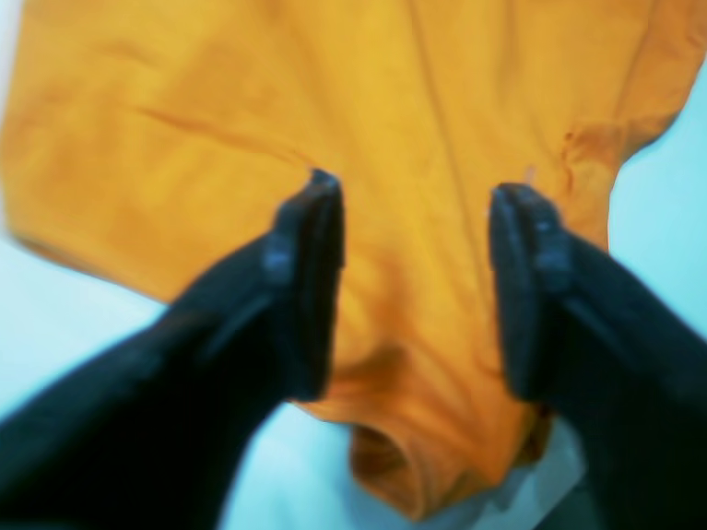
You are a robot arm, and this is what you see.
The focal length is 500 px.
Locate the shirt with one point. (375, 55)
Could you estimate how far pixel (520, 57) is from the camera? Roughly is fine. 257mm
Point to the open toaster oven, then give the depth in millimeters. Not found
